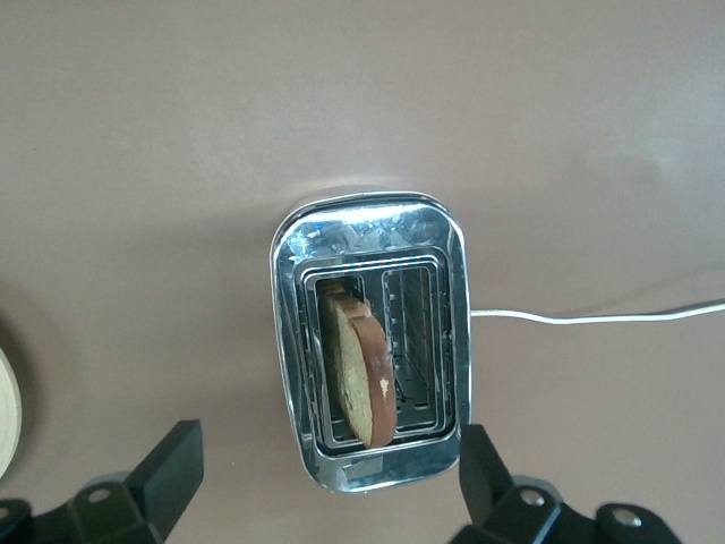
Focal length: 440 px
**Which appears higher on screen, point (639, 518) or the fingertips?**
The fingertips.

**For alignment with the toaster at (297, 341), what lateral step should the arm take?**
Left by 4.0 cm.

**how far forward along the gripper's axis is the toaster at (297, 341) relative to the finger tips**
17.7 cm.

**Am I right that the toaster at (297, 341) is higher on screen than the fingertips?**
Yes.

